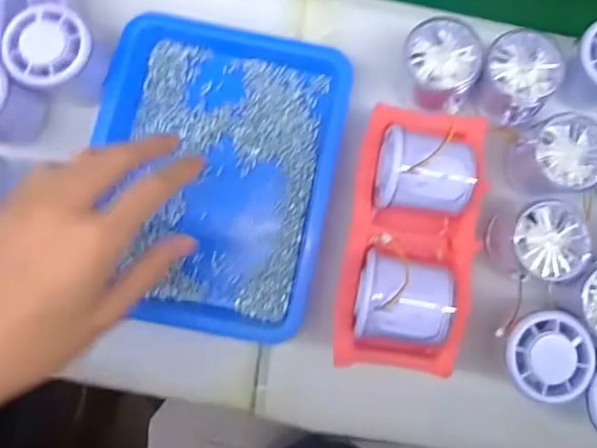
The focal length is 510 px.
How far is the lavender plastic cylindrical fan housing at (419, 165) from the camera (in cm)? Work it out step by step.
Opposite edges: (376, 170), (477, 169)
Physical size ≈ 7.0 cm
Apparent size = √((477 - 376)² + (170 - 169)²) = 101 px
Distance from the camera = focal length × physical size / apparent size = 510 × 7.0 / 101 = 35.3 cm
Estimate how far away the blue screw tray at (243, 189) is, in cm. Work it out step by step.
Opposite edges: (239, 30), (179, 328)
Physical size ≈ 22.9 cm
Apparent size = √((239 - 179)² + (328 - 30)²) = 304 px
Distance from the camera = focal length × physical size / apparent size = 510 × 22.9 / 304 = 38.4 cm
